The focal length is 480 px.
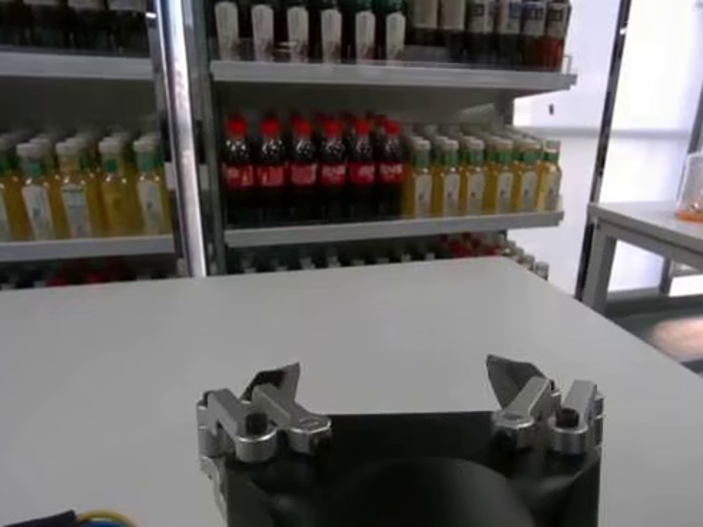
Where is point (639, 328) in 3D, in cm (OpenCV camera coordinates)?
(133.6, 30.2, 209.8)

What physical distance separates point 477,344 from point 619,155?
1.931 meters

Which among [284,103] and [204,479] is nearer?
[204,479]

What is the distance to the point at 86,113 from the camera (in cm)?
129.8

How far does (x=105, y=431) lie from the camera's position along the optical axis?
0.351 m

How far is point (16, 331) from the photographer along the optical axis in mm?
500

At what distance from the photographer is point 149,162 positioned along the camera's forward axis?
103.7 centimetres

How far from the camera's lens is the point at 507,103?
4.929ft

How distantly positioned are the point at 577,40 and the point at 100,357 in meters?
1.811

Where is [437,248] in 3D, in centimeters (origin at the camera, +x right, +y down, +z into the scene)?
(25.6, -4.4, 139.2)

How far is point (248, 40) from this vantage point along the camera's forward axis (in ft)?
3.407

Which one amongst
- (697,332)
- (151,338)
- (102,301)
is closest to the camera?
(151,338)

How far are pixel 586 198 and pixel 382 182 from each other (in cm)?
112.8

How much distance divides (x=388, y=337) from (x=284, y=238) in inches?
26.09

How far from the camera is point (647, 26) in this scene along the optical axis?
1823 mm

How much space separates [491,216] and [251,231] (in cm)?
59.3

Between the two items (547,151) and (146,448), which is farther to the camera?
(547,151)

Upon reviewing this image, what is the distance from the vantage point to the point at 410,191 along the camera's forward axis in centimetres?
117.0

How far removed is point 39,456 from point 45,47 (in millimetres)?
931

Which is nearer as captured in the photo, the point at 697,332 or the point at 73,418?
the point at 73,418

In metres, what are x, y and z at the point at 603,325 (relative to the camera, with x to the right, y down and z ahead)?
(0.275, 0.068, 0.497)

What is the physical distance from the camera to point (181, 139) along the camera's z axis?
908 millimetres

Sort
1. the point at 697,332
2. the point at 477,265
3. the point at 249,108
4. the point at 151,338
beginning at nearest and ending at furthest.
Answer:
1. the point at 151,338
2. the point at 477,265
3. the point at 249,108
4. the point at 697,332
